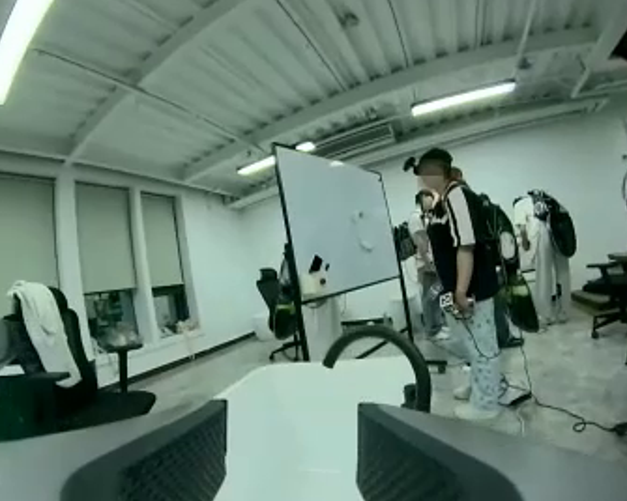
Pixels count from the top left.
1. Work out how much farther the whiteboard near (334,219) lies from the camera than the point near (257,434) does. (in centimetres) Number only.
68
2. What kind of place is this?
It looks like an indoor office or workshop space with white walls and a grey floor.
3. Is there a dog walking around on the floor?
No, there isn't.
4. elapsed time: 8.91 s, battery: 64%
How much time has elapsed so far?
The elapsed time is 8.91 s.
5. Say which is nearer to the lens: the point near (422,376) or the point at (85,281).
point near (422,376)
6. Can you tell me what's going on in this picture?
A few people wearing backpacks stand in a white room with a whiteboard on a stand and office chairs, seen from behind a gripper's dark jaws.
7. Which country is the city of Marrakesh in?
Morocco
